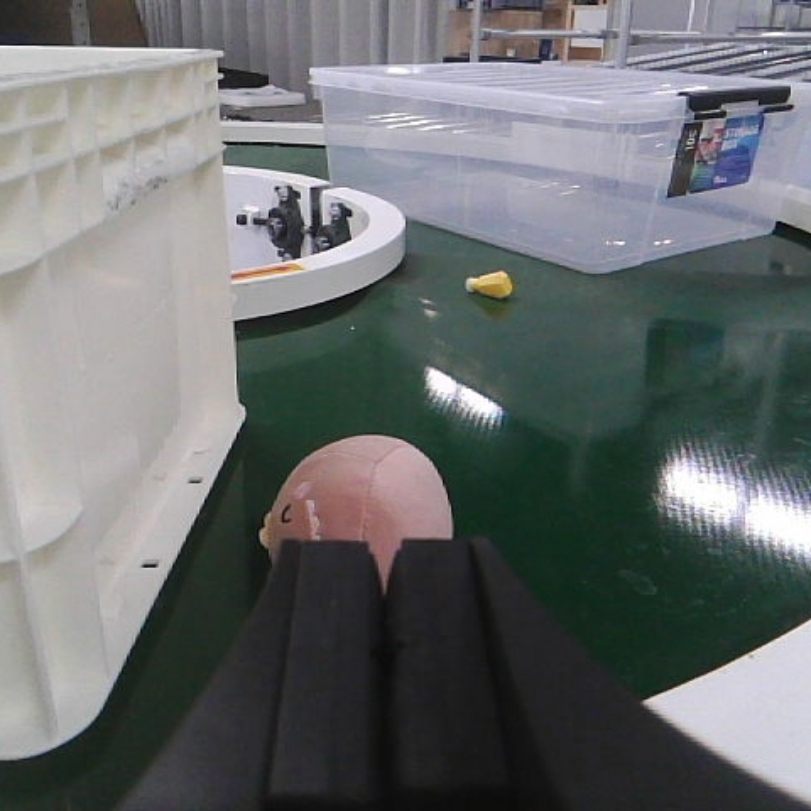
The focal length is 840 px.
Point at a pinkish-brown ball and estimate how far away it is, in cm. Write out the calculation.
Position in the image: (360, 492)
Edge pixels: (283, 485), (454, 528)
Span in pixels = √((454 - 283)² + (528 - 485)²) = 176 px
Physical span ≈ 7.7 cm
Distance from the camera = focal length × physical span / span in pixels = 840 × 7.7 / 176 = 36.8 cm
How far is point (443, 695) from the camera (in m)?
0.09
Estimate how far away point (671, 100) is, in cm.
80.4
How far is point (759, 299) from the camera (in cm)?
78.3
